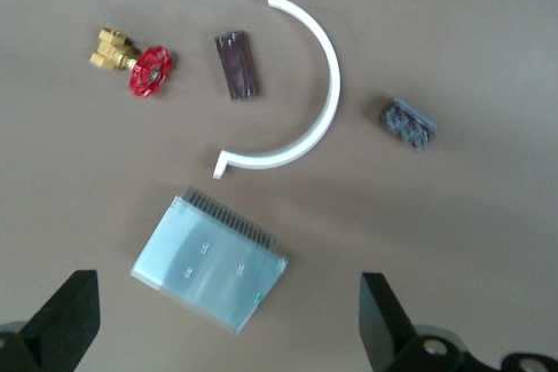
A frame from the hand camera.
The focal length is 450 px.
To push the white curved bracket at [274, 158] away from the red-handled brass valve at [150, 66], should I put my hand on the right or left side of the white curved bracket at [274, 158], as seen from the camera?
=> Left
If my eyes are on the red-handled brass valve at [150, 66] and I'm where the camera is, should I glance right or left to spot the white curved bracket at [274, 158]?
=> Right
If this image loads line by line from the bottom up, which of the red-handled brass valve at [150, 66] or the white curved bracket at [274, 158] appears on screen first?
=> The white curved bracket
